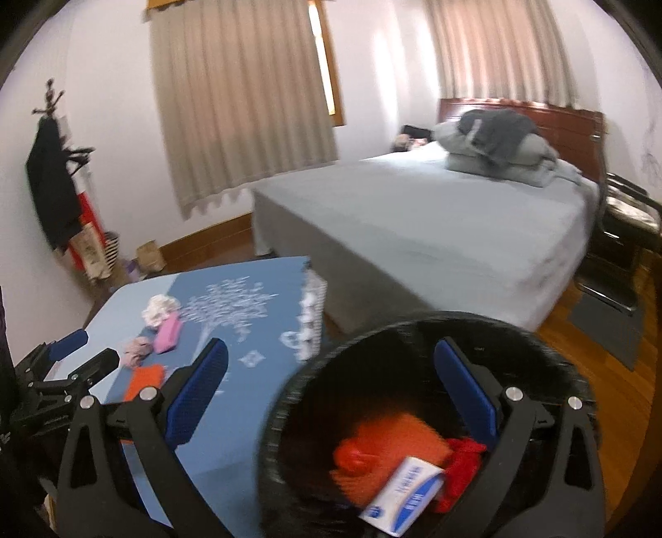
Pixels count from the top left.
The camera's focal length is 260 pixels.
depth reading for pixel x=223, y=367 (centimeters): 10.0
the black trash bin at x=290, y=397 camera distance (centimeters): 23.0
pixel x=164, y=218 depth estimate (centimeters): 183.2
camera depth of pixel x=348, y=439 (centimeters): 27.6
Euclidean the black trash bin at x=290, y=397–pixel x=223, y=367 (centimeters): 15.6
distance from camera to pixel x=278, y=250 (centimeters): 155.0
lens-to-pixel x=519, y=257 distance (centimeters): 46.9
